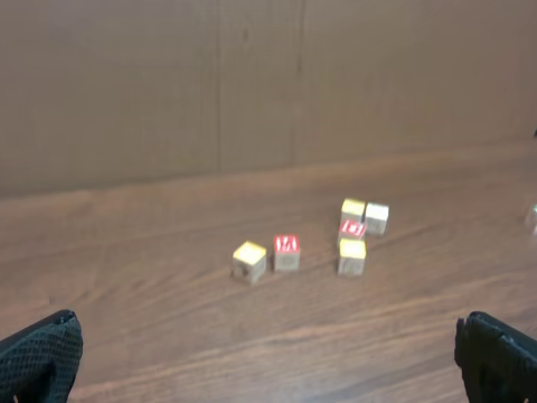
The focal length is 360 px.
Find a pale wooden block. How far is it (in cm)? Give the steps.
Location: (250, 253)
Opposite edges: (249, 242), (249, 282)
Size in pixels = 282 - 242 = 40 px
Real size: about 4.8 cm
Depth = focal length * real size / size in pixels = 360 * 4.8 / 40 = 43.2 cm
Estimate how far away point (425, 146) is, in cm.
81.5
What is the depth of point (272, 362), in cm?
34.5
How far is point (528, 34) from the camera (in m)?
0.76
